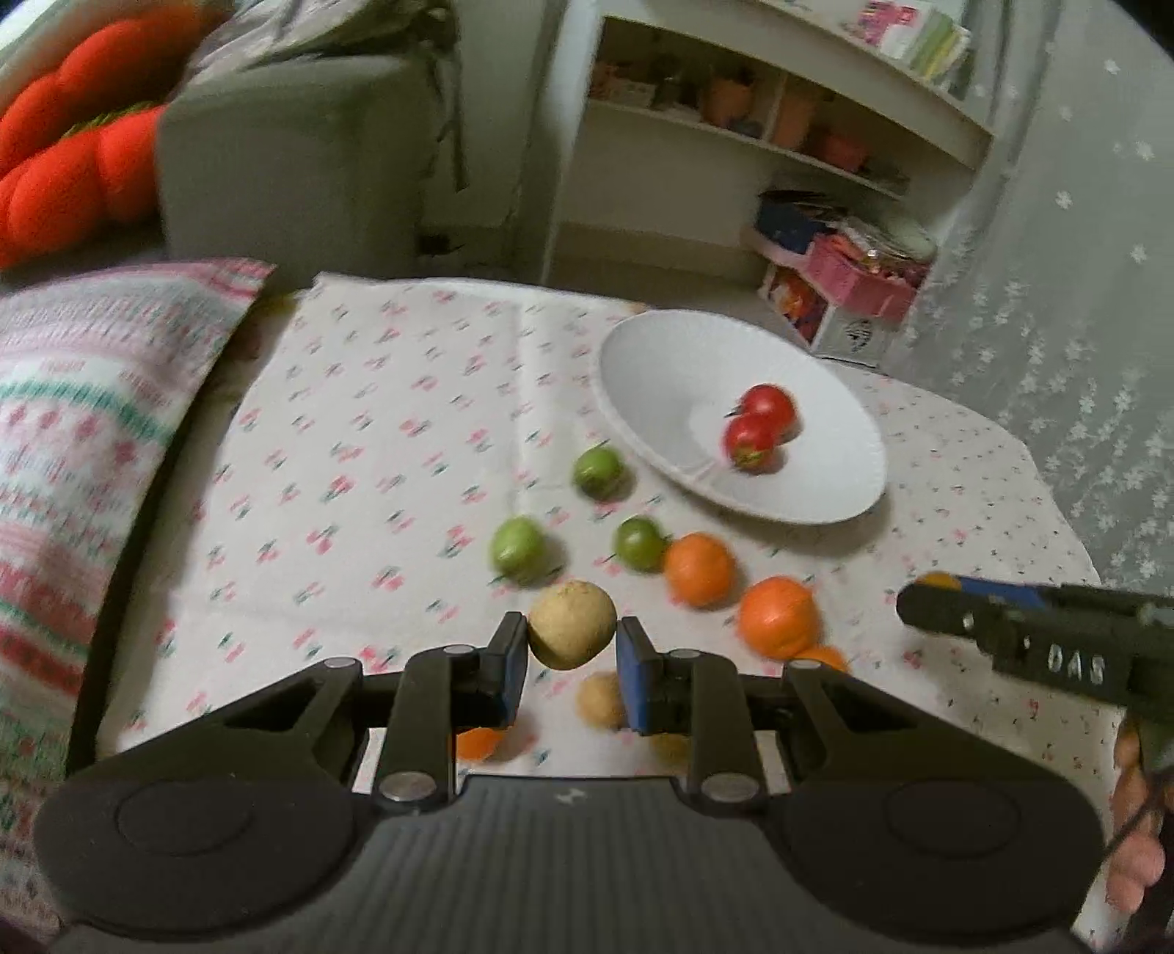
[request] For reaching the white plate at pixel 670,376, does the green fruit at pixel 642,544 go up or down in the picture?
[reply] up
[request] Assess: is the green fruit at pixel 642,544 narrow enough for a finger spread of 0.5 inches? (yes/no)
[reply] no
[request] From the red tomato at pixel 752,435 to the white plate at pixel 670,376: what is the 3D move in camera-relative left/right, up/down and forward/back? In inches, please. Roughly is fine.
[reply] 2 left, 2 up and 2 forward
